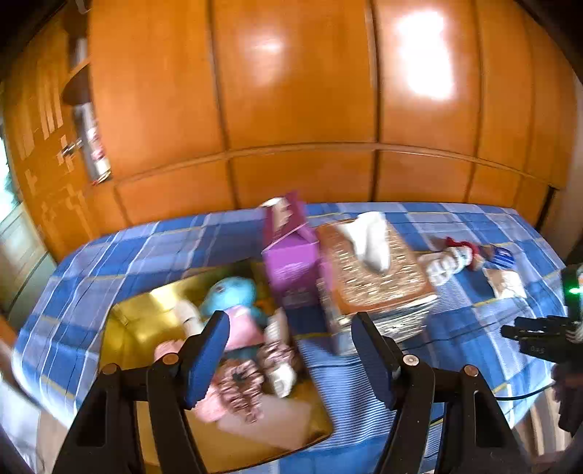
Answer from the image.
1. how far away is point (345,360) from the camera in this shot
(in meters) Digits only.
0.256
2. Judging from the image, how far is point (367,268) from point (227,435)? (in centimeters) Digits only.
25.3
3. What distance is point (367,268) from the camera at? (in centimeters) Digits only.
23.6
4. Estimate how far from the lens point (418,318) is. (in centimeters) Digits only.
21.5
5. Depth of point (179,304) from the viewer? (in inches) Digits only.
11.5
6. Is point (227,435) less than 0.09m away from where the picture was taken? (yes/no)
No
